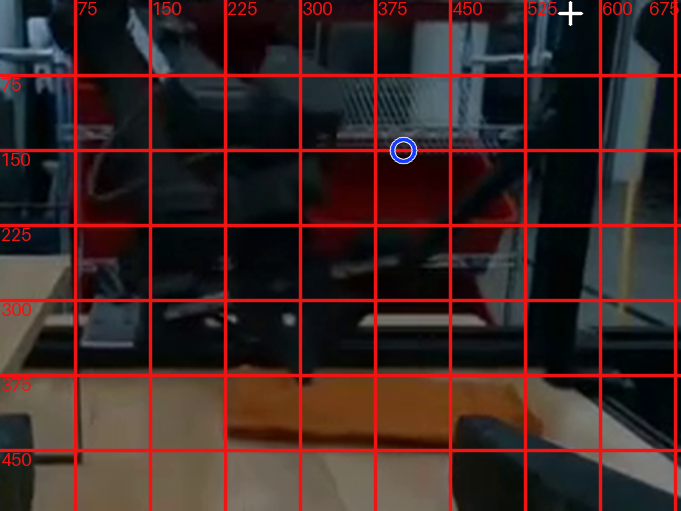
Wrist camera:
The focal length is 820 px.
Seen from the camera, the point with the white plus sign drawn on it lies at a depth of 30.2 inches.
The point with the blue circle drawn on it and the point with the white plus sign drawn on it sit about 65.0 inches from each other.
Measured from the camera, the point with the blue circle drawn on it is 95.1 inches away.
